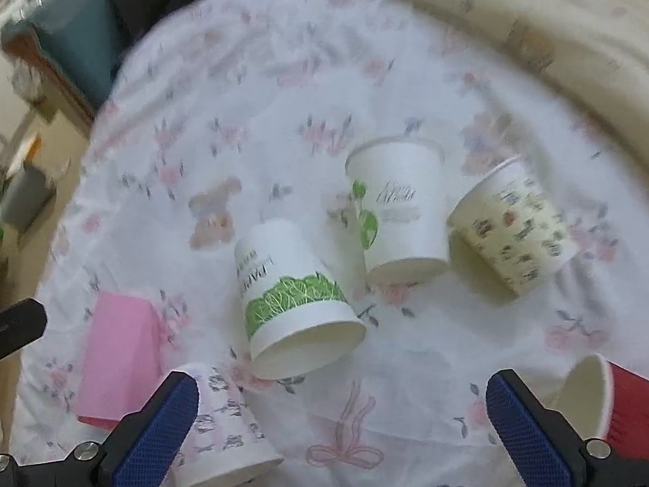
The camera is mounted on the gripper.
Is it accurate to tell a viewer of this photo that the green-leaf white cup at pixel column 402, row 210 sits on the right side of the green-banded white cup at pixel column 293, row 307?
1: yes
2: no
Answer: 1
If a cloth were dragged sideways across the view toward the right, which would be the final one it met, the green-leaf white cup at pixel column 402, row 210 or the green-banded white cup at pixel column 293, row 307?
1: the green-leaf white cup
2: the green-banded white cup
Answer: 1
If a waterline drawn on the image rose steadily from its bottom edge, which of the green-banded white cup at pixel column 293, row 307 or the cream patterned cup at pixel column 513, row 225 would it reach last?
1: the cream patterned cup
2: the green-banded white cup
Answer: 1
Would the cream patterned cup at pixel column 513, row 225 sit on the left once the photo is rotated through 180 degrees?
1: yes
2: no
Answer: 1
